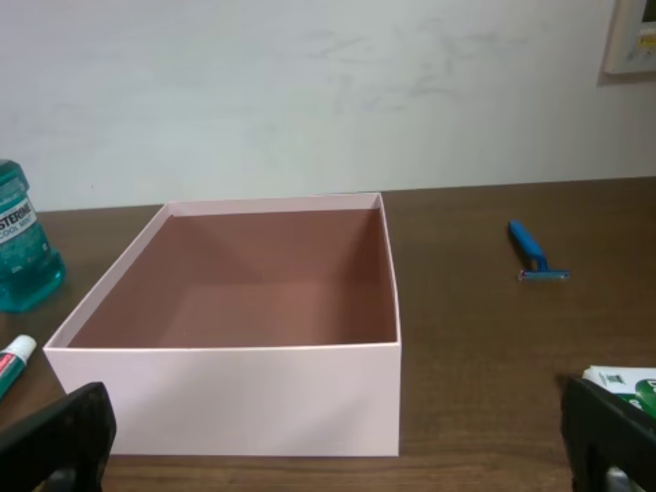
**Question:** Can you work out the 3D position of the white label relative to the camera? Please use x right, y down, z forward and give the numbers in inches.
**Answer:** (-11.4, -0.7, 15.8)

